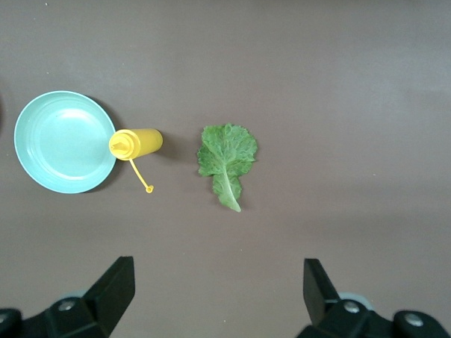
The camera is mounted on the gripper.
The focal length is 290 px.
- When pixel columns are numbered from the left, which object has the smaller column index, the yellow squeeze bottle at (x=130, y=144) or the lettuce leaf at (x=228, y=149)?
[A] the yellow squeeze bottle
[B] the lettuce leaf
- [A] the yellow squeeze bottle
- To slide the yellow squeeze bottle at (x=130, y=144) away from the centre of the photo, which side of it should I push, right or left?
[A] left
[B] right
- [B] right
